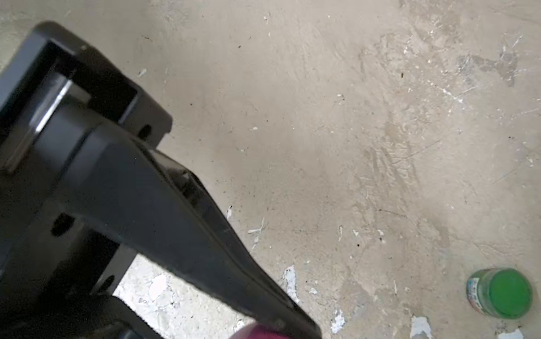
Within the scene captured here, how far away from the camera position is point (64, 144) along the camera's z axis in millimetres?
94

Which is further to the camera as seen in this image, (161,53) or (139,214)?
(161,53)

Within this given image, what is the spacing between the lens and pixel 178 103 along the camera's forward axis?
1.064 ft

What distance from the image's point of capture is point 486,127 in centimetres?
30.9

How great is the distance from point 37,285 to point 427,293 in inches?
10.17

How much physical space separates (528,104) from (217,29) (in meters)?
0.28

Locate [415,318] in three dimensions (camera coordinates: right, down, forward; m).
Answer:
(0.113, 0.108, 0.270)

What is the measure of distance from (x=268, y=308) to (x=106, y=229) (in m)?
0.05

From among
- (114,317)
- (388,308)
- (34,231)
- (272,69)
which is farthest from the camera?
(272,69)

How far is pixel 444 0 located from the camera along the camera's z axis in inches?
13.51

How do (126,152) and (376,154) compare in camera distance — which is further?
(376,154)

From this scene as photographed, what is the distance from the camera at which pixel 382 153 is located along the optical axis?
30.6cm

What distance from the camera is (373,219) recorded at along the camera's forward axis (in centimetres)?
29.2

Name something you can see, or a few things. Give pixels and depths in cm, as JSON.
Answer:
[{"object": "small green-lidded jar", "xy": [503, 292], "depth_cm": 23.9}]

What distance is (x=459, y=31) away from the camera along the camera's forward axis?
0.34 metres

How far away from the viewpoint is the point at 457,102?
31.6 centimetres

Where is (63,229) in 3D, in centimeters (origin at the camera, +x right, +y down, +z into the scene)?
(-5.4, 1.6, 10.5)

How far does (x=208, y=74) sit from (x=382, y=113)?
0.15 m
